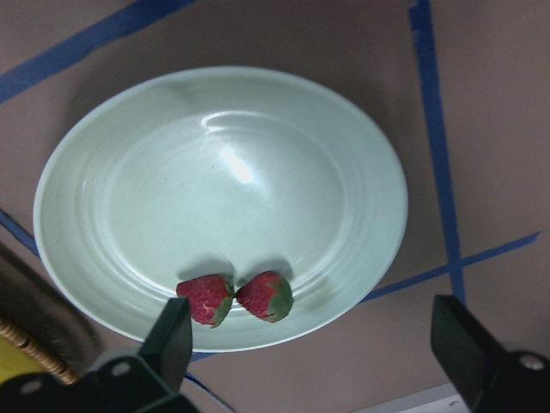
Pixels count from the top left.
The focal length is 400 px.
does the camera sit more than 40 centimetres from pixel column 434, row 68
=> No
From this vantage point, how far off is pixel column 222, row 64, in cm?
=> 18.3 centimetres
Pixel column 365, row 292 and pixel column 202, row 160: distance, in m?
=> 0.133 metres
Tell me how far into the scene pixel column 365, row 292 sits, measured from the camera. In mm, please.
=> 258 millimetres
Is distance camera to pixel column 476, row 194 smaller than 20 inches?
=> Yes
